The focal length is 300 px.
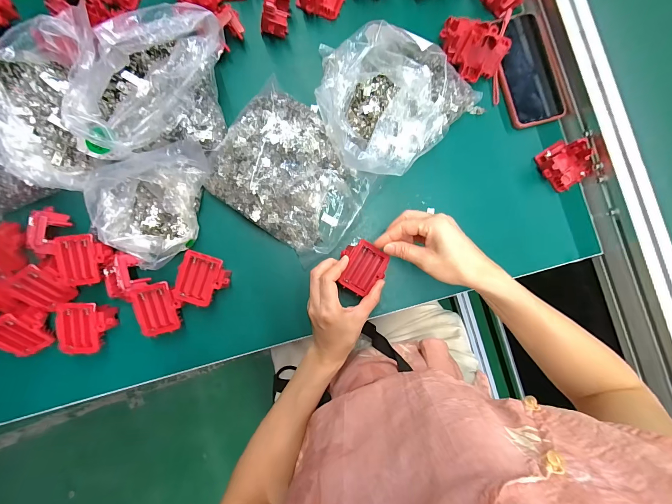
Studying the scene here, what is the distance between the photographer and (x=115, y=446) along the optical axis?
3.732 ft

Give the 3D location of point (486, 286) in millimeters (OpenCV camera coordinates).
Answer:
(160, 36, 319)

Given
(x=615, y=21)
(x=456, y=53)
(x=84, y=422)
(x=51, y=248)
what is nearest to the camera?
(x=51, y=248)

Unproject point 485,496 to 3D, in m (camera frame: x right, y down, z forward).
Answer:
(0.096, 0.157, 0.193)

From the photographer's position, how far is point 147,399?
1136 millimetres

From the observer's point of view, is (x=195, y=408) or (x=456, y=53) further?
(x=195, y=408)

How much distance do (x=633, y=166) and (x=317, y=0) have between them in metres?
0.492

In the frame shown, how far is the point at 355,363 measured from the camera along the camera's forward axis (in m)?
0.451

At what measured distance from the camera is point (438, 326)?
1.773ft

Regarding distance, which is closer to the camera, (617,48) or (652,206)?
(652,206)

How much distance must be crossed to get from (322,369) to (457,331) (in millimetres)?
278

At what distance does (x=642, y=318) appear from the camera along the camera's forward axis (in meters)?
0.417

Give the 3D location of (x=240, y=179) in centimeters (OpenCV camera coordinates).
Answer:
(-12.6, -9.5, 39.4)

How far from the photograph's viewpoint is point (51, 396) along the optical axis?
42.6cm

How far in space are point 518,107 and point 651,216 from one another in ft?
0.747

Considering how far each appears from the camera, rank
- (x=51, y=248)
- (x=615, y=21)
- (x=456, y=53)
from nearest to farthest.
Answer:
(x=51, y=248)
(x=456, y=53)
(x=615, y=21)

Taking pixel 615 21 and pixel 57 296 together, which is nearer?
pixel 57 296

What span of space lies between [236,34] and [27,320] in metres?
0.481

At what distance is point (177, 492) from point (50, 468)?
46.4 cm

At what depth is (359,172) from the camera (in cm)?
43.8

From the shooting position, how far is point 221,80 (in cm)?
44.5

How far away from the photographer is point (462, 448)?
238mm

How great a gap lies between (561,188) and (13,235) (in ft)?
2.504
